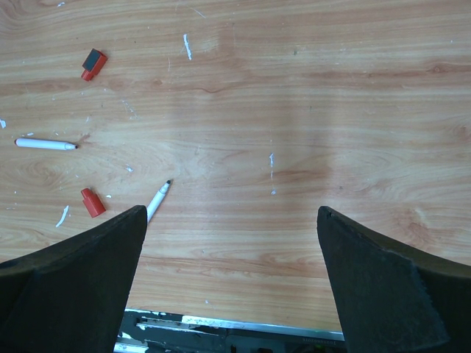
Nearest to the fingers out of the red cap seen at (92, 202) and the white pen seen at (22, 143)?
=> The red cap
